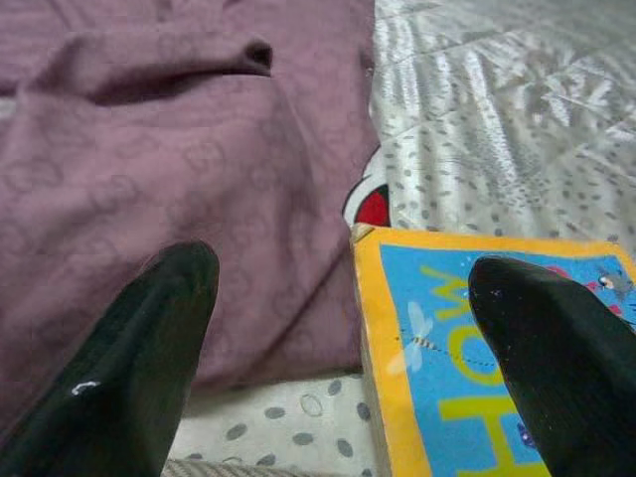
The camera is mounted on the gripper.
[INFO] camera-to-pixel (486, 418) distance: 6.6 in
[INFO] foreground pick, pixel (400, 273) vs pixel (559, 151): pixel (400, 273)
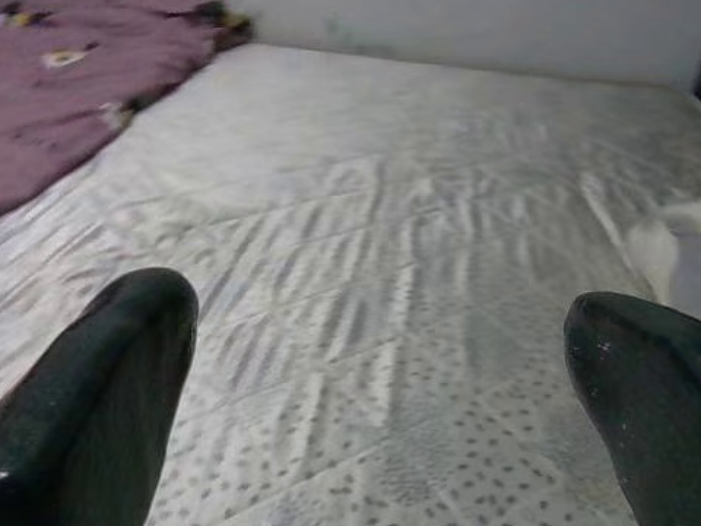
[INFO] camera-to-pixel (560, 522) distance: 17.7 in
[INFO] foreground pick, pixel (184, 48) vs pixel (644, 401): pixel (644, 401)
